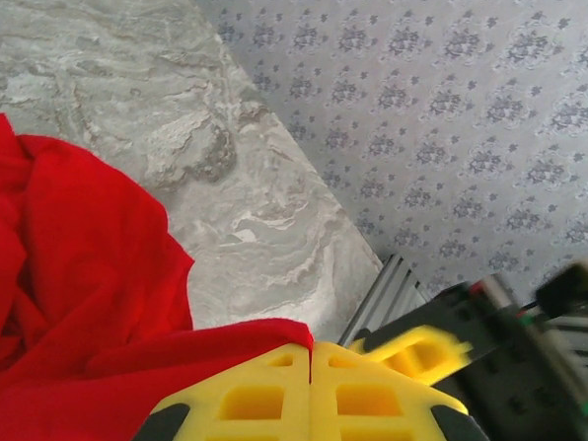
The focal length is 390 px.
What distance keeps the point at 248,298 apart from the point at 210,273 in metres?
0.057

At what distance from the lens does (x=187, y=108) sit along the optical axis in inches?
21.65

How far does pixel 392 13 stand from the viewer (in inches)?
23.06

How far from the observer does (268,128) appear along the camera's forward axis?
0.653 meters

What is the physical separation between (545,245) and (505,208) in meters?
0.087

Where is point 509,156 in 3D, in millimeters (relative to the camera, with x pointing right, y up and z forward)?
(334, 99, 588)

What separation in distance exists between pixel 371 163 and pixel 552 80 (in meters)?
0.301

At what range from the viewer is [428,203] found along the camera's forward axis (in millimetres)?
688

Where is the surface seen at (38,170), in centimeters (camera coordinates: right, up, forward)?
(-22.2, 4.4, 33.9)

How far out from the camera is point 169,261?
16.13 inches

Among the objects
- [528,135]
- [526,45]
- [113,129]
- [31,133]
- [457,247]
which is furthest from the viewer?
[457,247]

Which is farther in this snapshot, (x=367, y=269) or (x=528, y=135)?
(x=367, y=269)

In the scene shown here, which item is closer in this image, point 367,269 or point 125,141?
point 125,141

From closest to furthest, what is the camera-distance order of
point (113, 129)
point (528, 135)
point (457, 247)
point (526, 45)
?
point (113, 129), point (526, 45), point (528, 135), point (457, 247)

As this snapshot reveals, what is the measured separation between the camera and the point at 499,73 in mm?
548

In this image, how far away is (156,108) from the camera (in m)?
0.512

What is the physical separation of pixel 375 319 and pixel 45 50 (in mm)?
577

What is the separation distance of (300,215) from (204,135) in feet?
0.618

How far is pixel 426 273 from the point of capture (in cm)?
75.1

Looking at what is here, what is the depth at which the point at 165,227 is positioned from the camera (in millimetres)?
419

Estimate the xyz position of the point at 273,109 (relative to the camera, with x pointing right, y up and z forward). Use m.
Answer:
(-0.040, 0.219, 0.763)

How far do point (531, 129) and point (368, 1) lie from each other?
0.315 meters

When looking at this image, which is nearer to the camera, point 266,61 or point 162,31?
point 162,31
